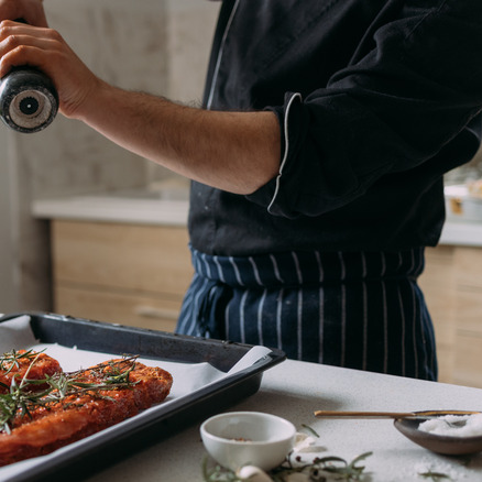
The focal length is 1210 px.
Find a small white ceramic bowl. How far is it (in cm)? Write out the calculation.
Position in the image: (248, 439)
Endpoints: (201, 437), (293, 441)
Size in the image = sqrt((293 - 201)^2 + (441 - 437)^2) = 92 px
True size ≈ 7.6 cm
Distance = focal length * true size / size in the image = 1210 * 7.6 / 92 = 100.0 cm
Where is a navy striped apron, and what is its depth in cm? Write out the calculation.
Position in the image: (318, 307)
Endpoints: (188, 289), (430, 322)
Size in the image = sqrt((430 - 188)^2 + (322 - 289)^2) = 244 px
True size ≈ 30.2 cm
Distance = focal length * true size / size in the image = 1210 * 30.2 / 244 = 149.8 cm
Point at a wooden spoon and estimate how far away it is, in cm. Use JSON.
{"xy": [436, 439], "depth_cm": 101.4}
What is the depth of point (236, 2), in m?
1.557
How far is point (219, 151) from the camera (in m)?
1.281
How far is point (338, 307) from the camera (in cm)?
148.0
